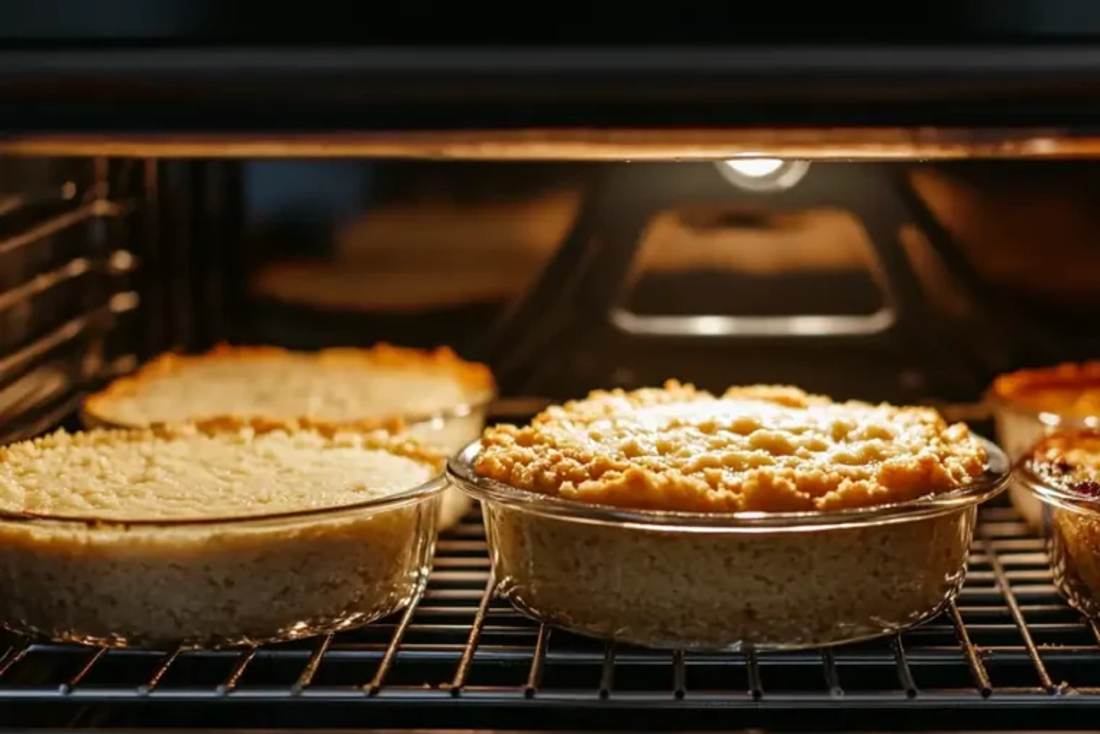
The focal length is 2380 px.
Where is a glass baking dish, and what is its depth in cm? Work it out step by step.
Location: (730, 563)
Opposite edges: (494, 563), (966, 568)
Apparent size = sqrt((966 - 494)^2 + (568 - 563)^2) = 472 px
Real size: about 16.2 cm
Distance = focal length * real size / apparent size = 2380 * 16.2 / 472 = 81.7 cm
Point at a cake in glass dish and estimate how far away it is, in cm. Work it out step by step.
Location: (731, 514)
Opposite edges: (487, 514), (976, 514)
Apparent size = 976 - 487 = 489 px
Real size: about 16.9 cm
Distance = focal length * real size / apparent size = 2380 * 16.9 / 489 = 82.3 cm
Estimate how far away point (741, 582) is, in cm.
80.7
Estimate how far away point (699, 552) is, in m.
0.805
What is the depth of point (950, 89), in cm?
69.8
